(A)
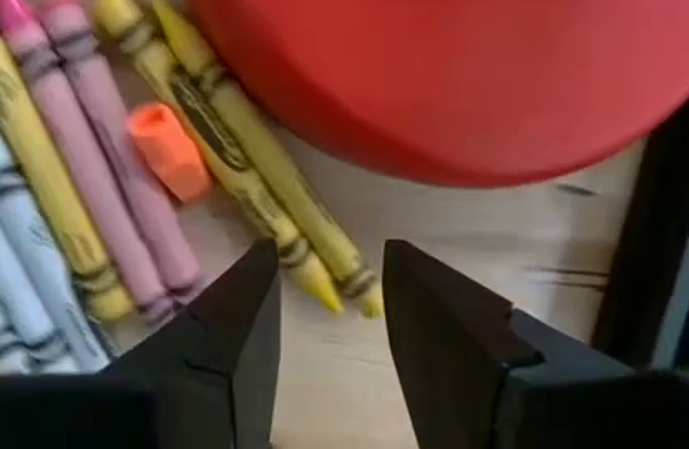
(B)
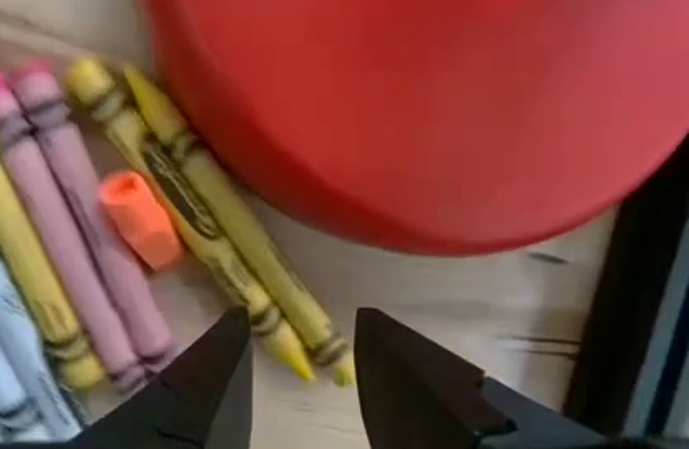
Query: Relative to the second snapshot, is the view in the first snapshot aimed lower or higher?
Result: lower
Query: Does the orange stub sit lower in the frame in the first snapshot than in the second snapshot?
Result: no
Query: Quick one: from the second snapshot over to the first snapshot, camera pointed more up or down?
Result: down
